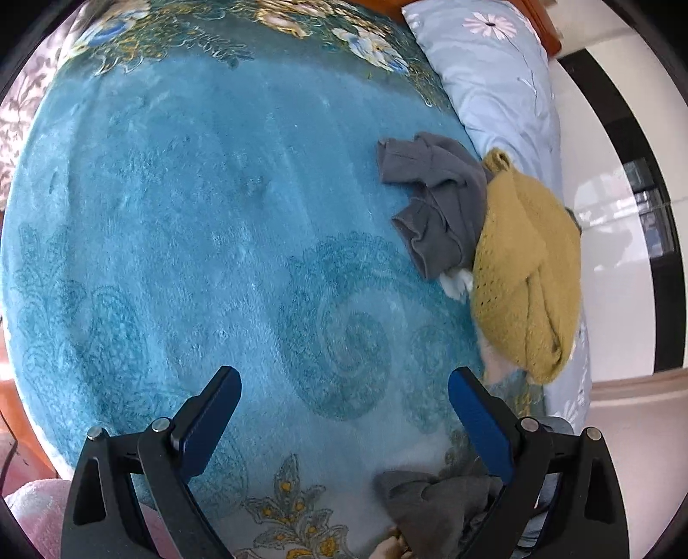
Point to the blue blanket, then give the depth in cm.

214,237, 17.3 centimeters

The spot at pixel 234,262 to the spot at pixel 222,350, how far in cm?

It comes to 6.3 centimeters.

